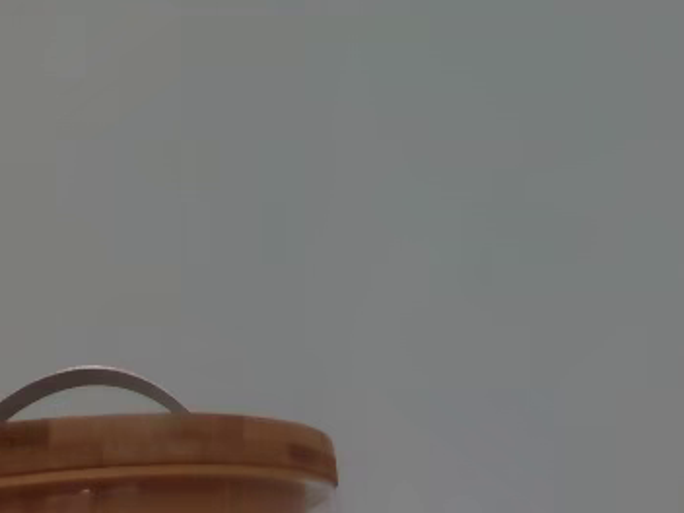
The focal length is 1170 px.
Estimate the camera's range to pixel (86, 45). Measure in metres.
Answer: 0.429 m.
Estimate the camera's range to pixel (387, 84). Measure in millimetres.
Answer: 415 mm.
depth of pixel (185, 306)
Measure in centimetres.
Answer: 40.8 cm.
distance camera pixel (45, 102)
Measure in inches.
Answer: 16.8 in.
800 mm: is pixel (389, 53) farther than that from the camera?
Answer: No.
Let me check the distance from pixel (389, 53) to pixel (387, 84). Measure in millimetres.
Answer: 12 mm.
